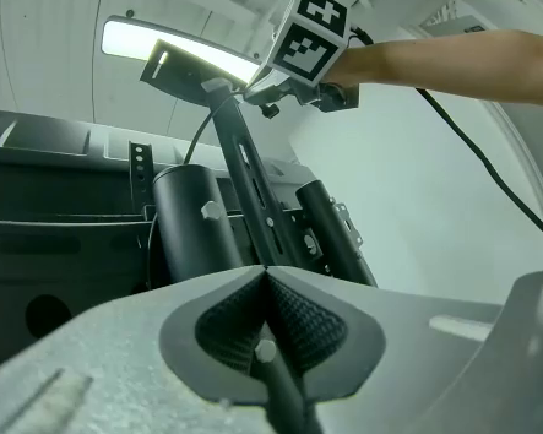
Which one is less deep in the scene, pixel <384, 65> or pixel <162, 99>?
The closer one is pixel <384, 65>.
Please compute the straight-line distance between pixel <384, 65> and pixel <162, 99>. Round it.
~172 cm
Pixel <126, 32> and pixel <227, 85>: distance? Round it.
Around 80 cm, point to point.
